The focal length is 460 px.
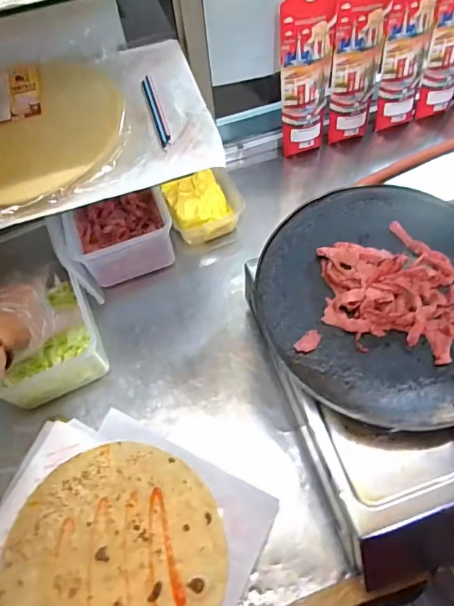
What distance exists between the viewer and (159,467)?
594 millimetres

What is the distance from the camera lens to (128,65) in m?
0.59

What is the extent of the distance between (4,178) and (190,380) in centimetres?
34.3

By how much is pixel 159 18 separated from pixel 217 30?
88mm

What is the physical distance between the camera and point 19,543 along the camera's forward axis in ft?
1.86

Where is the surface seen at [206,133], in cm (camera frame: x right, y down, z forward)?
(-2.4, -19.7, 53.0)

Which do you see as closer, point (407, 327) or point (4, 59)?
point (407, 327)

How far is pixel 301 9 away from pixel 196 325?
1.566ft

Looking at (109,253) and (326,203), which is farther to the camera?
(109,253)

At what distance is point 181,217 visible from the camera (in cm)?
72.6

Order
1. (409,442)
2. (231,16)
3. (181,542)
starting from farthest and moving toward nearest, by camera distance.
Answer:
(231,16)
(181,542)
(409,442)

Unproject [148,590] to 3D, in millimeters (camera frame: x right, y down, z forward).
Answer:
(-87, 319, 531)

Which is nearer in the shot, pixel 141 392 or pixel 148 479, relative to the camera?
pixel 148 479

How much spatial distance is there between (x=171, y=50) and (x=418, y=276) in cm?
43.9

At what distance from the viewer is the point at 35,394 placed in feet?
2.05

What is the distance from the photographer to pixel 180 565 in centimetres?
53.9

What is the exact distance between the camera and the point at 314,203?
59.3 cm

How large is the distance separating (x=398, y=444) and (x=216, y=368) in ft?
0.86

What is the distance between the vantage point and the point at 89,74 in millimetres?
556

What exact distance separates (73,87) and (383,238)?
1.364 ft

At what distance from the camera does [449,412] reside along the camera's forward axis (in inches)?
18.11

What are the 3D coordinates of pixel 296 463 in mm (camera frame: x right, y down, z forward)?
(90, 207, 605)

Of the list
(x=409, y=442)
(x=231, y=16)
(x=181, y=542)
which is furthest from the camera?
(x=231, y=16)
